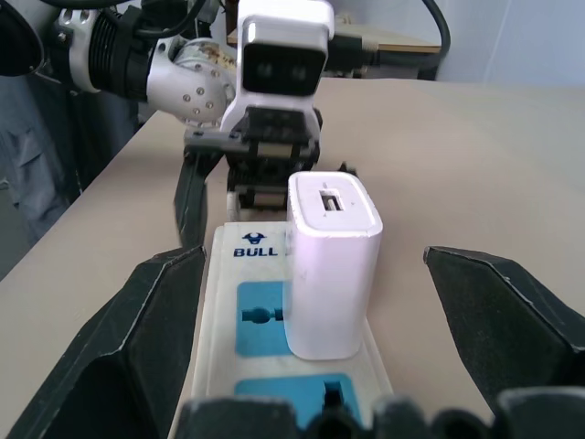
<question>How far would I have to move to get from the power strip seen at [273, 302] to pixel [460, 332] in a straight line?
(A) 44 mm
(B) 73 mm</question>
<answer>B</answer>
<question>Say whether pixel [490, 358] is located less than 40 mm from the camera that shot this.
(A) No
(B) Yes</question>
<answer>A</answer>
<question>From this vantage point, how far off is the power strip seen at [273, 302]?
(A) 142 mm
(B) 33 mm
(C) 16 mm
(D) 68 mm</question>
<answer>A</answer>
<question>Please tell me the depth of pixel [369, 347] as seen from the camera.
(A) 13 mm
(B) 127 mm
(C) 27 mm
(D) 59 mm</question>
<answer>B</answer>
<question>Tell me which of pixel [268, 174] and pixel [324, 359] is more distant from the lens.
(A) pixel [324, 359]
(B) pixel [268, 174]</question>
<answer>B</answer>
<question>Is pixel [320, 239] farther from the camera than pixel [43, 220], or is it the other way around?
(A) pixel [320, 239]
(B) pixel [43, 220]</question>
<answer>B</answer>
